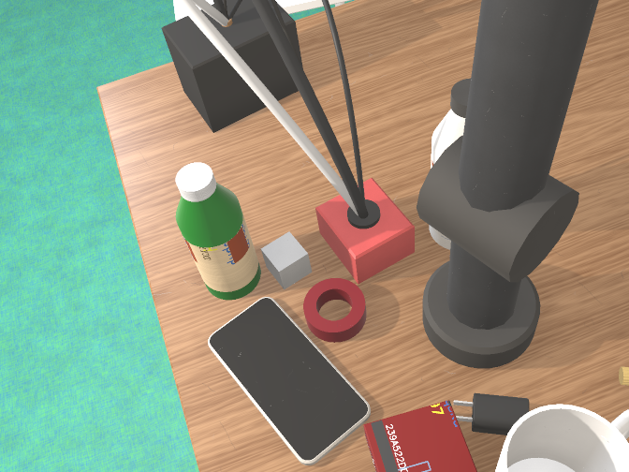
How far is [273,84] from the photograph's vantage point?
0.78m

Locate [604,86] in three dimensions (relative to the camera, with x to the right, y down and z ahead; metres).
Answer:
(0.311, -0.160, 0.757)

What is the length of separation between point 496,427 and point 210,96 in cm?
43.6

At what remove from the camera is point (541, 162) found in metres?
0.41

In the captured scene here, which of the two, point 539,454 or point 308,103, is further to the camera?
point 539,454

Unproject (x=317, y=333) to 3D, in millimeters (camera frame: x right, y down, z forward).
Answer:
(3, 86, 616)

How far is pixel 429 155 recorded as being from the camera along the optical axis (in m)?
0.73

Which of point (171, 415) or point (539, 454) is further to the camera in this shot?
point (171, 415)

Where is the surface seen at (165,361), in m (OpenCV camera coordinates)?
(-0.328, 0.275, 1.541)

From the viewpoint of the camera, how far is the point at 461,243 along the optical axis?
47.7cm

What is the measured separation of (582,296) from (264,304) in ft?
0.92

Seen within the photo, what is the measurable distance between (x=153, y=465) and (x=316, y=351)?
938mm

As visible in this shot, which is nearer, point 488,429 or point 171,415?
point 488,429

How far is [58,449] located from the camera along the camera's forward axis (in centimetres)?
145.1

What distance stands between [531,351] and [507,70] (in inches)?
12.04

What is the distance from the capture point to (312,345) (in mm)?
611

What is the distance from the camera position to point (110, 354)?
1566mm

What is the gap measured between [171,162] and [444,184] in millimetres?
388

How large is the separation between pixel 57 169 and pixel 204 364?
1460 mm

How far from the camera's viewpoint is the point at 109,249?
173.6cm

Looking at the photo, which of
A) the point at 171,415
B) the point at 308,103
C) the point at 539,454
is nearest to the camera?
the point at 308,103

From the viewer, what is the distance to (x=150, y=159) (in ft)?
2.53

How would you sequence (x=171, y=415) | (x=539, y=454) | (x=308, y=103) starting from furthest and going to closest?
(x=171, y=415) > (x=539, y=454) > (x=308, y=103)
